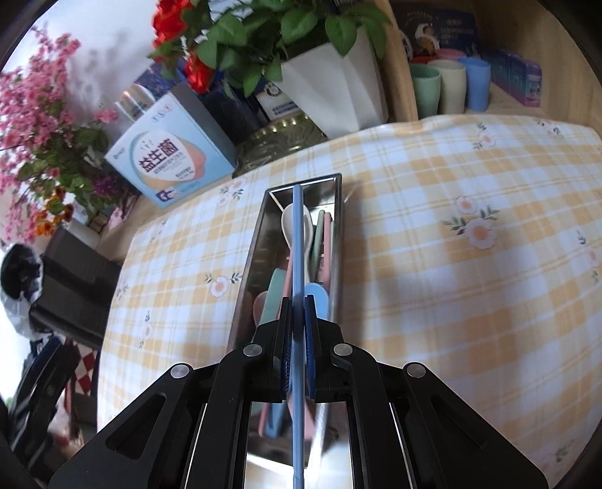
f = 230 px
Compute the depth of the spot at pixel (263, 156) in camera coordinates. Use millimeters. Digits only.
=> 462
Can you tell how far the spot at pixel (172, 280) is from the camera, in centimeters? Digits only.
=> 33.8
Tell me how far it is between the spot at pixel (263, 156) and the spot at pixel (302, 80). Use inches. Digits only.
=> 9.1
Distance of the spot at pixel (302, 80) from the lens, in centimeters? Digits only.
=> 24.5
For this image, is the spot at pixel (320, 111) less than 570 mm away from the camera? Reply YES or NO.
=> YES
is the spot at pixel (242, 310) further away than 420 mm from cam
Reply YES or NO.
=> NO
